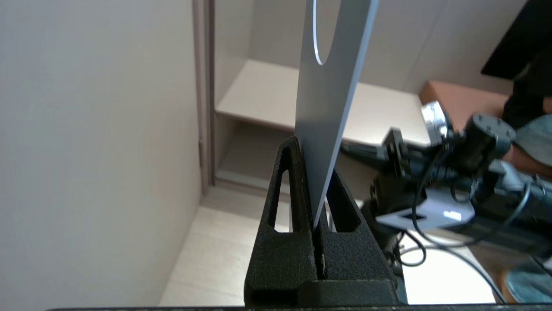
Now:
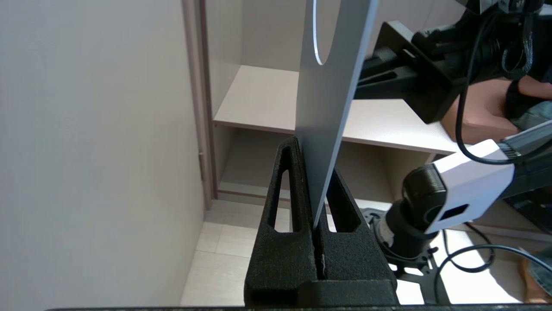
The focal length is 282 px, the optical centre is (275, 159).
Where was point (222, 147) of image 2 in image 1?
[223, 138]
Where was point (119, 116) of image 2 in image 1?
[123, 101]
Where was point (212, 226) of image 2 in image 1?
[207, 211]
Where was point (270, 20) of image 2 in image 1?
[279, 19]
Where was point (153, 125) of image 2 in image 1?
[155, 111]
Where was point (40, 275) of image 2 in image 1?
[44, 231]
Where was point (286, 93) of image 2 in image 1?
[289, 90]
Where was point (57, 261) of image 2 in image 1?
[59, 221]
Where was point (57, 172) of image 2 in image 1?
[64, 145]
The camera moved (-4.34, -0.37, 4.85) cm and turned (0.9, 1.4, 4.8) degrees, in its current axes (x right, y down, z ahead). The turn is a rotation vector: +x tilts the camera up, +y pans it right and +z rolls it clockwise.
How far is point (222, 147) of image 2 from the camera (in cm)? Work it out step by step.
Match in image 1: (223, 138)
Lens distortion: small
Corrected for the turn = (223, 138) rotated by (-0.9, -1.4, -4.8) degrees = (215, 147)
Disparity in x = 215 - 222 = -7 px, too small to triangulate
Estimated depth ≈ 117.7 cm
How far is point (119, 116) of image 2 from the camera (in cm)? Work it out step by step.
Match in image 1: (123, 101)
Lens distortion: small
Corrected for the turn = (123, 101) rotated by (-0.9, -1.4, -4.8) degrees = (110, 118)
Disparity in x = 110 - 119 = -9 px, too small to triangulate
Estimated depth ≈ 46.5 cm
